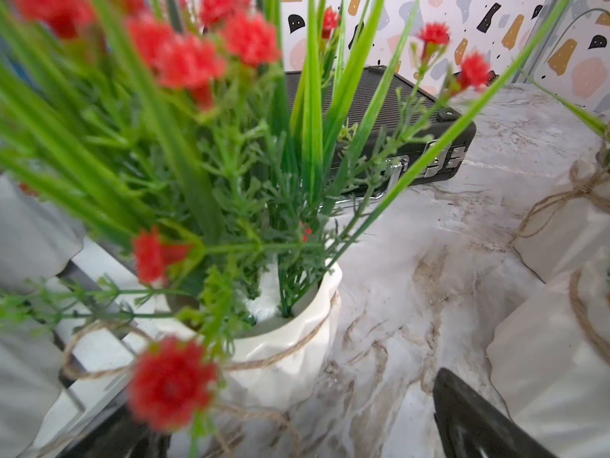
Q: How far is the point at column 514, row 31 located from the point at column 555, row 29? Give it in millimetres. Number only.
A: 88
Q: In this image, which is closer: the point at column 446, row 342 or the point at column 101, row 254?
A: point at column 446, row 342
Q: What distance separates the point at column 552, row 408 from the camera? Give it in millimetres. Number only.
A: 130
Q: What's the camera depth reading for the point at column 555, row 29? Give it in millimetres. Number only.
A: 523
Q: Now find how far the point at column 446, row 342 is from the point at column 514, row 23. Give it in millimetres. Number only.
A: 632
Q: What is the depth value of the point at column 514, row 23? Give it in millimetres. Number only.
A: 504
Q: Along the viewing direction, how far away is the point at column 514, row 31? Give it in millimetres. Number only.
A: 515
